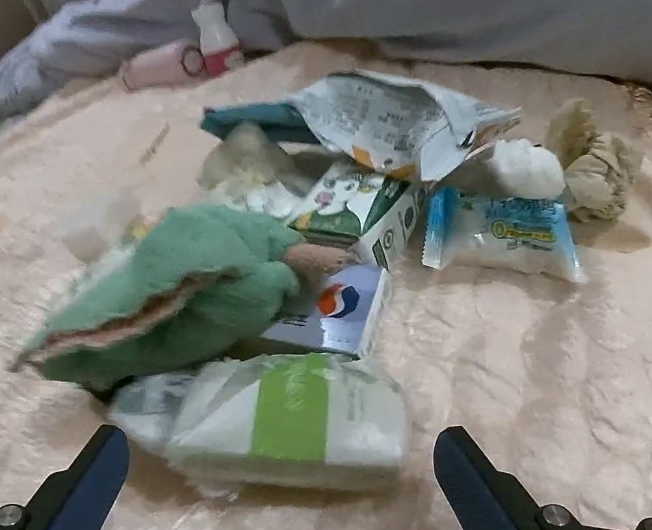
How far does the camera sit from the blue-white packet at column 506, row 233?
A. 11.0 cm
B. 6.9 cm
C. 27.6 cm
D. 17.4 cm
D
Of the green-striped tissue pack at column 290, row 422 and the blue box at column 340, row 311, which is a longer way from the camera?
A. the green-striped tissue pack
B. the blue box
B
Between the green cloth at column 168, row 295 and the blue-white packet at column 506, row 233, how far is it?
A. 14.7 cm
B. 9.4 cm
A
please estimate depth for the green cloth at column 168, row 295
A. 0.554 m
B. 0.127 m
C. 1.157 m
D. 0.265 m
B
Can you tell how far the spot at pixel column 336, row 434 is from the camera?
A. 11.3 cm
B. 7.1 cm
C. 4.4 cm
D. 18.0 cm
A
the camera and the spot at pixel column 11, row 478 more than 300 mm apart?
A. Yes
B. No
B
